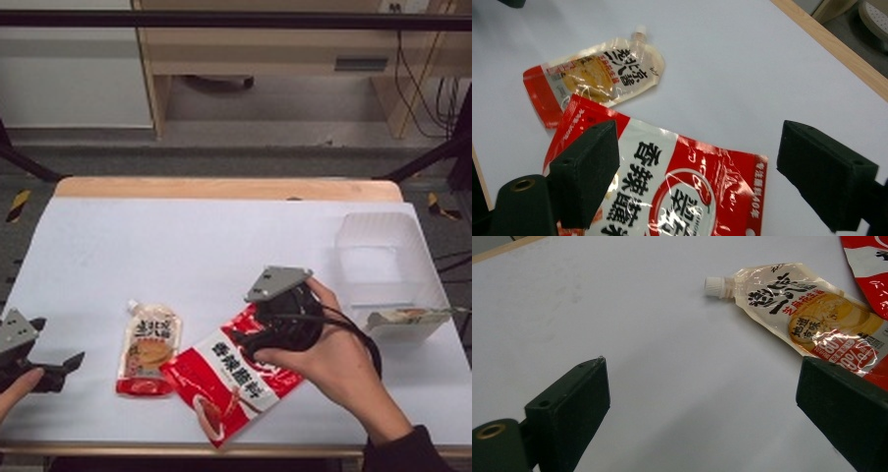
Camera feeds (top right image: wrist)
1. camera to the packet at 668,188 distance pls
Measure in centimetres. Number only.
21.4
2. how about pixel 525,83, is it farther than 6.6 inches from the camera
yes
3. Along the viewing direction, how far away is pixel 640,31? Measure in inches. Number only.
11.8
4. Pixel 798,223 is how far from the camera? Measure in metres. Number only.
0.221
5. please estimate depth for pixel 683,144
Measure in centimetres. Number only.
23.9
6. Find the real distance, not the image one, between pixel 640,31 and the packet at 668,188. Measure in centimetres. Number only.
21.4
